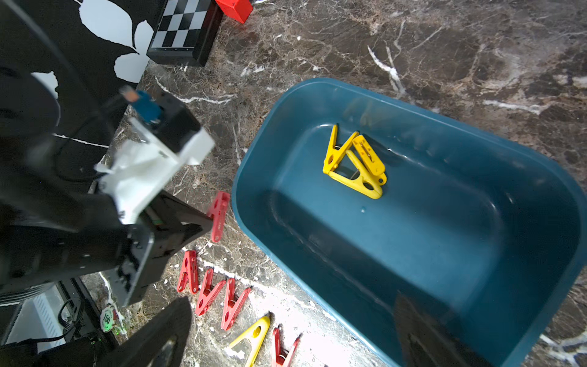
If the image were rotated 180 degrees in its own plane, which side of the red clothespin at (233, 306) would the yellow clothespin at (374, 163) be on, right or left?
Left.
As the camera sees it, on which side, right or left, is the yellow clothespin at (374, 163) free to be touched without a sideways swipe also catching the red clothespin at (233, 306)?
Right.
